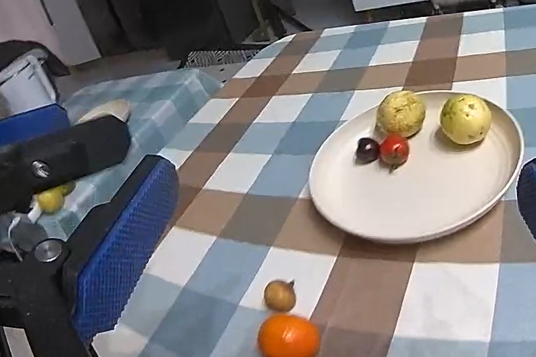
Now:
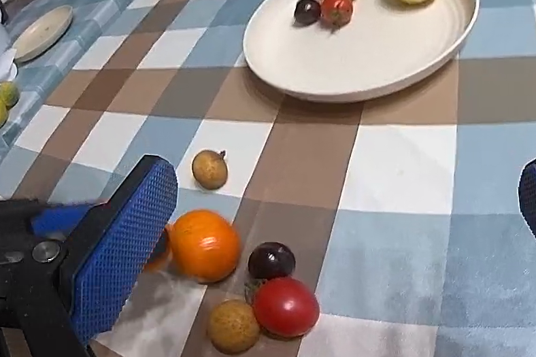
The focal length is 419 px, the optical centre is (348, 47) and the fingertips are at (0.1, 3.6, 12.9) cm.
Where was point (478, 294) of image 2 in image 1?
out of view
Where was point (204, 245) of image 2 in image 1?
[285, 338]
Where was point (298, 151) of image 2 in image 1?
[359, 283]
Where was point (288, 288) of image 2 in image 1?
out of view
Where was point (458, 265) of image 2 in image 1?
out of view
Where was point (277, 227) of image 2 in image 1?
[340, 349]
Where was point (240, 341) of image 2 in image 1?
out of view
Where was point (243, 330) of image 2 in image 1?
out of view
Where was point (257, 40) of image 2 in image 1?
[322, 178]
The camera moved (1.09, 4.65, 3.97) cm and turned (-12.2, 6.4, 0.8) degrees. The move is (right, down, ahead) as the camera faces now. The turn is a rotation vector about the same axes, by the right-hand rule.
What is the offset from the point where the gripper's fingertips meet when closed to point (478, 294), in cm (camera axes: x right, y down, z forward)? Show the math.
Same point in image 1: out of view, so can't triangulate
Depth by eye ≈ 17.2 cm
Right of the camera ≈ 6.4 cm
Down from the camera ≈ 12.1 cm
Offset = (right, down, depth) − fingertips = (6.4, 12.1, 17.2) − (0.1, 3.6, 12.9) = (6.3, 8.5, 4.3) cm
Is that point where the fingertips would close? no
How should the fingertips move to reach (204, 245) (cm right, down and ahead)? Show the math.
Same point in image 1: (285, 338)
Lens distortion: too large to triangulate
Depth by eye ≈ 19.0 cm
Right of the camera ≈ -7.5 cm
Down from the camera ≈ 10.2 cm
Offset = (right, down, depth) − fingertips = (-7.5, 10.2, 19.0) − (0.1, 3.6, 12.9) = (-7.6, 6.6, 6.1) cm
Is that point where the fingertips would close? no
